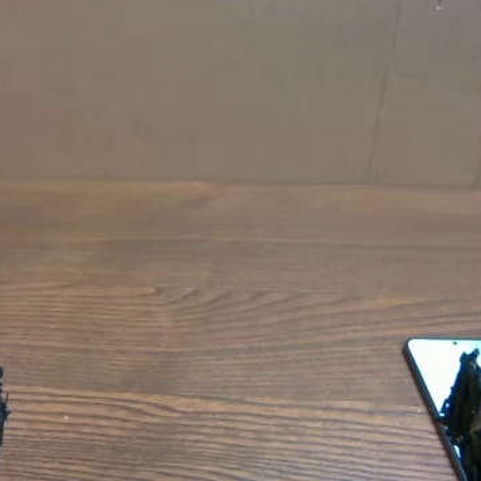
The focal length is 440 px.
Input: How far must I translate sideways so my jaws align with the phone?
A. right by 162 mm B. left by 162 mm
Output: A.
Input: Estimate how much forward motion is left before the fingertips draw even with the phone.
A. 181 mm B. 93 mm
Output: A.
